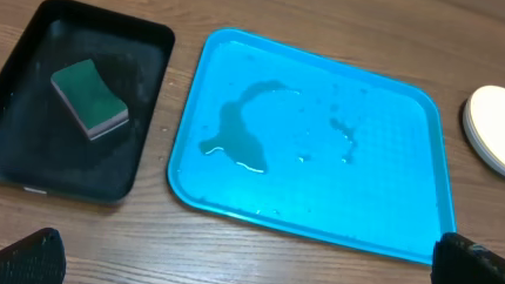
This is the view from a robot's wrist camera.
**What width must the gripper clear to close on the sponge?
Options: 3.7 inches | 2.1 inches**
2.1 inches

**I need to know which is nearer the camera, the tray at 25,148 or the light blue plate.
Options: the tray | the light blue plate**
the tray

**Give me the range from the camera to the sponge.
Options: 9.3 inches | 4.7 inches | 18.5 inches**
18.5 inches

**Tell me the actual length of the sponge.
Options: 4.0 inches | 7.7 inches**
4.0 inches

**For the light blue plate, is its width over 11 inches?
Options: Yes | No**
Yes

